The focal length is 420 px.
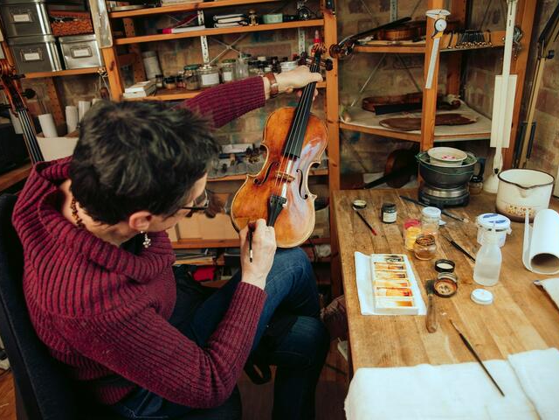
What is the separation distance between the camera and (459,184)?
4.88 ft

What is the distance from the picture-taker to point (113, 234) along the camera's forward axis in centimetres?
92

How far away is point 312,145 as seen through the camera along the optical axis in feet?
5.40

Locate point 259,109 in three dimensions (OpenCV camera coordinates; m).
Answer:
(-0.12, -0.59, 2.48)

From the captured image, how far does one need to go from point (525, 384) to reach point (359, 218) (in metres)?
0.77

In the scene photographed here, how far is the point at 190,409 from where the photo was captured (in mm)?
1045

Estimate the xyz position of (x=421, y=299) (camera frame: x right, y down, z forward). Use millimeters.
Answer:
(359, 227, 1070)

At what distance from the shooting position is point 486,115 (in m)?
1.92

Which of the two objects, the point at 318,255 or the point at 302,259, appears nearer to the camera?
the point at 302,259

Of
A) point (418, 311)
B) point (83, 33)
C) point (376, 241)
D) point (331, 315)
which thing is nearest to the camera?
point (418, 311)

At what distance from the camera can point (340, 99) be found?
2.40 metres

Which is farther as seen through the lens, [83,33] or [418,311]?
[83,33]

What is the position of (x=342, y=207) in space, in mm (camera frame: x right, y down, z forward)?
(240, -8, 1598)

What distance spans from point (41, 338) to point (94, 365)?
138mm

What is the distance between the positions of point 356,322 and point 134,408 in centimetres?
59

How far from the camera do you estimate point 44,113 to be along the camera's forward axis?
252 centimetres

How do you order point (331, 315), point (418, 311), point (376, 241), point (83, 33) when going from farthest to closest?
point (83, 33), point (331, 315), point (376, 241), point (418, 311)

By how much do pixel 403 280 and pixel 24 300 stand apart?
914 mm

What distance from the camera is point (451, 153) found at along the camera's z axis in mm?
1544

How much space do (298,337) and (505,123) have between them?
106cm

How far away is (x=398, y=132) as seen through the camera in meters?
1.79

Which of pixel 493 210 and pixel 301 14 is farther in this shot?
pixel 301 14

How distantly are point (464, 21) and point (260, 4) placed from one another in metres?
1.02
